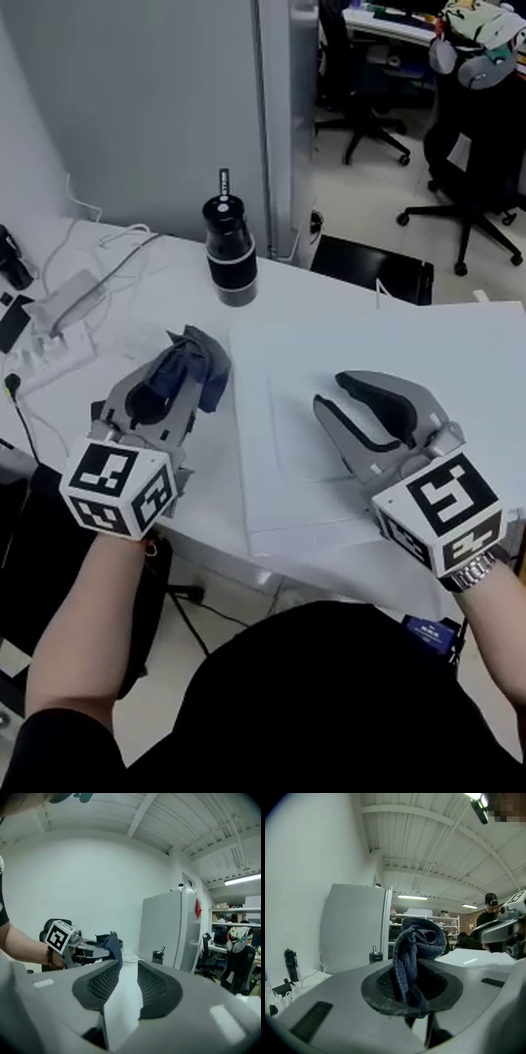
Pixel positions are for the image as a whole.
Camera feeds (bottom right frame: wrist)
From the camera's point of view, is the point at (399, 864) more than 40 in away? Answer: yes
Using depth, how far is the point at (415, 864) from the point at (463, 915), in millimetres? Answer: About 4275 mm apart.
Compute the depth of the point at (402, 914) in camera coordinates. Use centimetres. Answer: Close to 331.3 cm.
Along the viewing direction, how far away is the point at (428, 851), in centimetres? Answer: 124.9 cm or so.
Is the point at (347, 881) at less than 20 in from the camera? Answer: no
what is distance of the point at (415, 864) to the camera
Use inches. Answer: Its depth is about 68.8 in.
